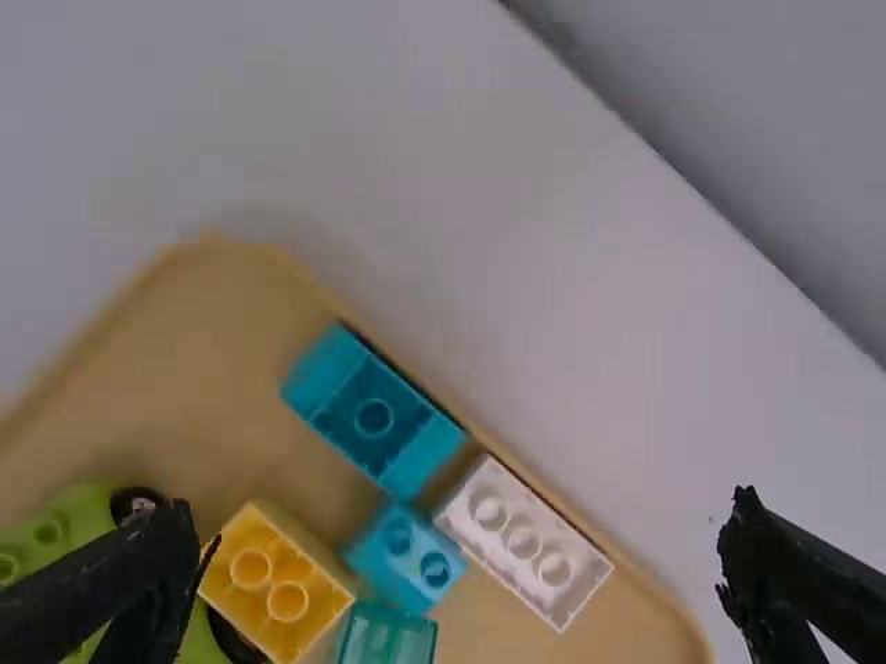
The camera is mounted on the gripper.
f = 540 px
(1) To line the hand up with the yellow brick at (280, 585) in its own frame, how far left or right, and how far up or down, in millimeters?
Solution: left by 59, down by 80
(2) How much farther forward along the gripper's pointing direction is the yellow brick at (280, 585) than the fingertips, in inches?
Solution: 2.1
